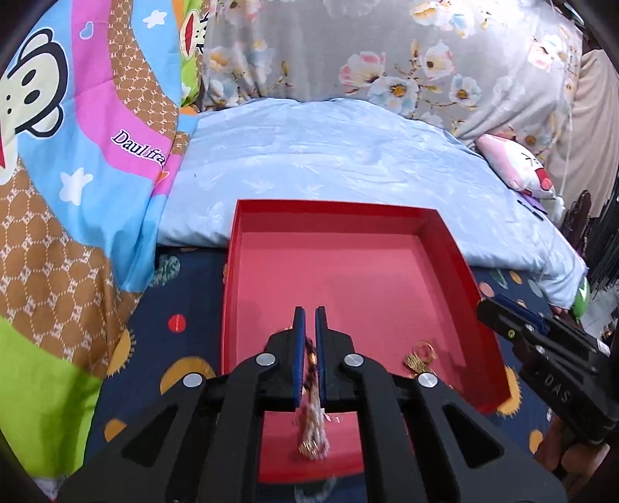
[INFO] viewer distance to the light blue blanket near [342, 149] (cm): 52.4
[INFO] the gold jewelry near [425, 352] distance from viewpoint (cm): 20.5
